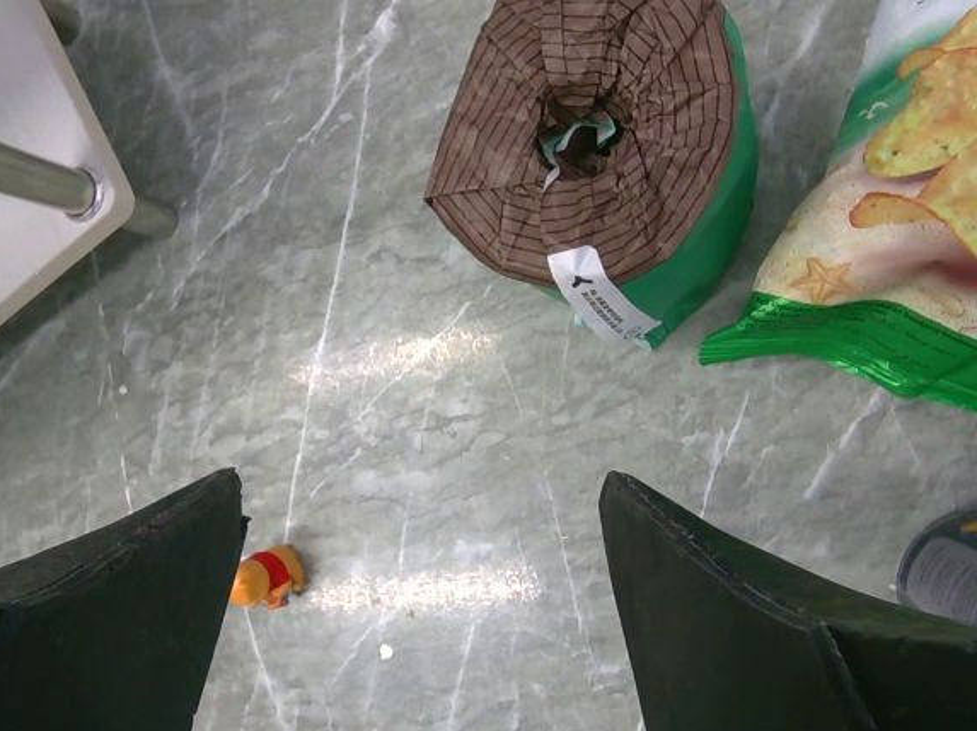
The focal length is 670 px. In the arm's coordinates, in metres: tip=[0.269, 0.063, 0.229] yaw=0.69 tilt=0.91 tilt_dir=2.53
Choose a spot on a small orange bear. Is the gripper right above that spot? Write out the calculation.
Small orange bear: at (273, 571)
Going straight down, the gripper lands at: (575, 435)
Gap right in the picture ≈ -0.168 m
Gap up in the picture ≈ -0.079 m
Picture right, in the arm's axes = (cos(yaw), sin(yaw)) = (cos(0.69), sin(0.69)) = (0.771, 0.637)
Picture up, in the arm's axes = (-sin(yaw), cos(yaw)) = (-0.637, 0.771)
Move = gap right × picture right + gap up × picture up = -0.168 × (0.771, 0.637) + (-0.079) × (-0.637, 0.771) = (-0.079, -0.168) m
Target = tip + move = (0.269, 0.063) + (-0.079, -0.168) = (0.190, -0.105) m
Distance to move = √((-0.079)² + (-0.168)²) = 0.186 m
Lined up (within 0.02 m)? 0.186 ≥ 0.02, so no
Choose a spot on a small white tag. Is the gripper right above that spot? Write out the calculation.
Small white tag: at (614, 319)
Going straight down, the gripper lands at: (575, 435)
Gap right in the picture ≈ 0.029 m
Gap up in the picture ≈ 0.051 m
Picture right, in the arm's axes = (cos(yaw), sin(yaw)) = (cos(0.69), sin(0.69)) = (0.771, 0.637)
Picture up, in the arm's axes = (-sin(yaw), cos(yaw)) = (-0.637, 0.771)
Move = gap right × picture right + gap up × picture up = 0.029 × (0.771, 0.637) + 0.051 × (-0.637, 0.771) = (-0.010, 0.058) m
Target = tip + move = (0.269, 0.063) + (-0.010, 0.058) = (0.259, 0.121) m
Distance to move = √((-0.010)² + 0.058²) = 0.059 m
Lined up (within 0.02 m)? 0.059 ≥ 0.02, so no
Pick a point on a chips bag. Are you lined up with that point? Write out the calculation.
Chips bag: at (865, 288)
Going straight down, the gripper lands at: (575, 435)
Gap right in the picture ≈ 0.119 m
Gap up in the picture ≈ 0.060 m
Picture right, in the arm's axes = (cos(yaw), sin(yaw)) = (cos(0.69), sin(0.69)) = (0.771, 0.637)
Picture up, in the arm's axes = (-sin(yaw), cos(yaw)) = (-0.637, 0.771)
Move = gap right × picture right + gap up × picture up = 0.119 × (0.771, 0.637) + 0.060 × (-0.637, 0.771) = (0.054, 0.122) m
Target = tip + move = (0.269, 0.063) + (0.054, 0.122) = (0.323, 0.185) m
Distance to move = √(0.054² + 0.122²) = 0.133 m
Lined up (within 0.02 m)? 0.133 ≥ 0.02, so no
